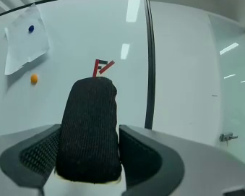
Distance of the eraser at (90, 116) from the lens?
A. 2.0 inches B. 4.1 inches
B.
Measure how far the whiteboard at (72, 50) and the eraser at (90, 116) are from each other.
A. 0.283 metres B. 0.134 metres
A.
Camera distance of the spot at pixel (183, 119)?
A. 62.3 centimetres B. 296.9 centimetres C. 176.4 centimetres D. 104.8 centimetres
D.
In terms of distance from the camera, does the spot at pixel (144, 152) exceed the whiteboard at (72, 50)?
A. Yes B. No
B.
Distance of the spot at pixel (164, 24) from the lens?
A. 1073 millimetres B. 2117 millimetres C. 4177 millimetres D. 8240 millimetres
A.
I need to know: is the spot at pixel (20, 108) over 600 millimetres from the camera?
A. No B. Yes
A.
